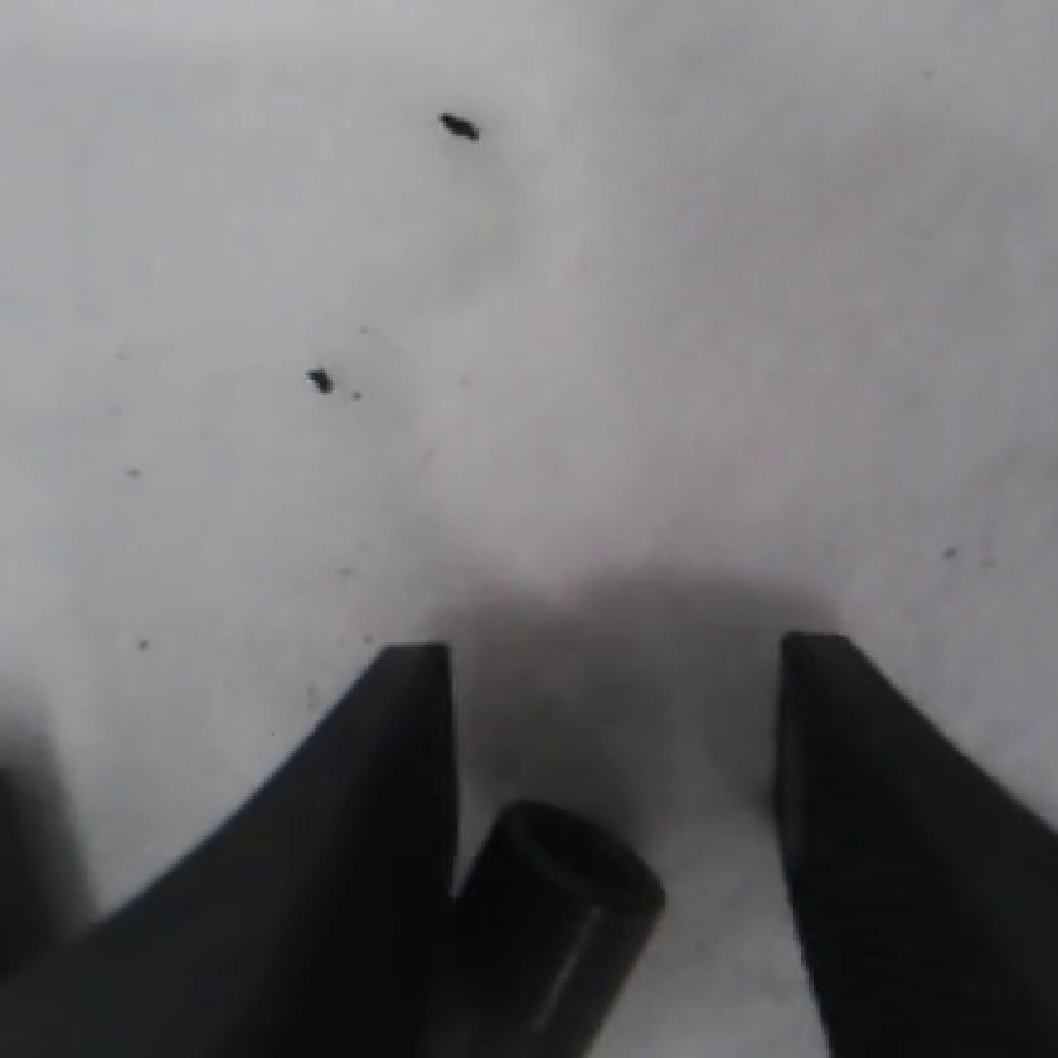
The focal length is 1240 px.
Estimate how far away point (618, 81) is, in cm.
13.0
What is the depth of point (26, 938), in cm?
12.1
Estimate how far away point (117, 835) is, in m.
0.132
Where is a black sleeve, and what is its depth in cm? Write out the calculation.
Position in the image: (560, 905)
Edge pixels: (454, 910), (618, 994)
Span in the image = √((618 − 454)² + (994 − 910)²) = 184 px
Real span ≈ 1.6 cm
Distance = focal length × real span / span in the image = 1240 × 1.6 / 184 = 10.8 cm
